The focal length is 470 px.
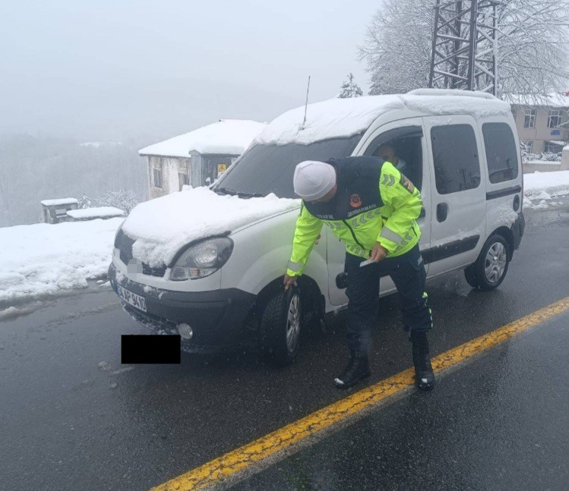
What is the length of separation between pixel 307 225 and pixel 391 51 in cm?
2866

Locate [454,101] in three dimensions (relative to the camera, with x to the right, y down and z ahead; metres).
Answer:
(1.59, -1.35, 4.38)

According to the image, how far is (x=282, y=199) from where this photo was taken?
140 inches

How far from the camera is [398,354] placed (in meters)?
3.60

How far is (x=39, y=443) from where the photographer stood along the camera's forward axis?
102 inches

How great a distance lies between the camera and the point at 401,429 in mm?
2680

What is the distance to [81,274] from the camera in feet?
18.2

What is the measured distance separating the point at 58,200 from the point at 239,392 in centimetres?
1289

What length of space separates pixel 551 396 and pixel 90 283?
4678mm

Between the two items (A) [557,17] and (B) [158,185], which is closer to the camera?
(A) [557,17]

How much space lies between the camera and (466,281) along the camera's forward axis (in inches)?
210

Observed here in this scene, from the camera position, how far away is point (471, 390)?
10.1 feet

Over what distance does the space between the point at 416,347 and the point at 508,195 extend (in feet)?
8.30

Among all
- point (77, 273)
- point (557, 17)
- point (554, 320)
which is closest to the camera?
point (554, 320)

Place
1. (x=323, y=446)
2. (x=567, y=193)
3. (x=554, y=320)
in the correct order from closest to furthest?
(x=323, y=446) < (x=554, y=320) < (x=567, y=193)

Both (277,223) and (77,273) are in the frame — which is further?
(77,273)

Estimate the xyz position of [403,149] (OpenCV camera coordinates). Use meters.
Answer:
(0.98, -0.79, 3.85)

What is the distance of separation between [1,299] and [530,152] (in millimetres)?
52924

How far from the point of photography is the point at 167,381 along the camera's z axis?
323cm

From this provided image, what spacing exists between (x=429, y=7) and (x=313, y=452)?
91.5 ft

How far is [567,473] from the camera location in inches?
91.2

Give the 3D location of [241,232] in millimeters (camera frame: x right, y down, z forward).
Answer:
(-287, -86, 3096)

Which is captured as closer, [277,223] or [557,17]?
[277,223]
